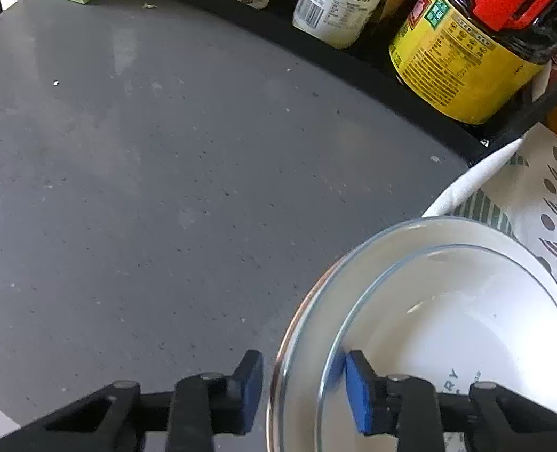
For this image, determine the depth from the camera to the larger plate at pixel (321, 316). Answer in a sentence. In camera coordinates, the larger plate at pixel (321, 316) has a depth of 15.4 cm.
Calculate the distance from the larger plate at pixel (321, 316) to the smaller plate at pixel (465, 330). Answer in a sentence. The straight-line distance between the larger plate at pixel (321, 316) and the smaller plate at pixel (465, 330) is 9.1 cm.
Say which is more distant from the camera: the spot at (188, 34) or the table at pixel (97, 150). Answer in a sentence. Comparing the table at pixel (97, 150) and the spot at (188, 34), the more distant object is the spot at (188, 34).
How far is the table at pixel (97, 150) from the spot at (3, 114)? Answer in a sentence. A straight line from the table at pixel (97, 150) to the spot at (3, 114) would be 8.1 cm long.
